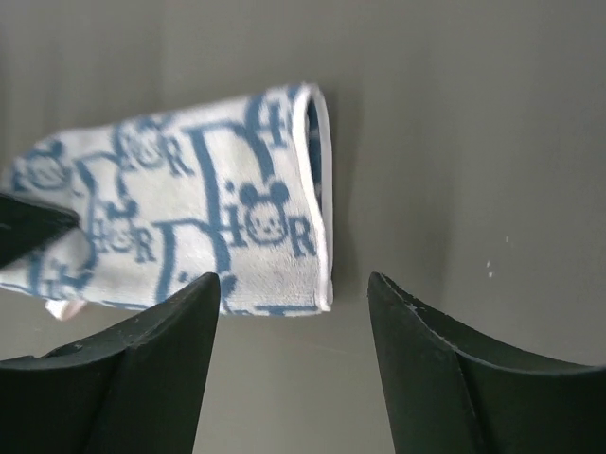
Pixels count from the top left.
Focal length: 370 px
pixel [597, 175] range from camera: 16.7 centimetres
more distant: pixel [363, 321] or pixel [515, 87]: Pixel [363, 321]
pixel [605, 292] distance to camera: 16.6 centimetres
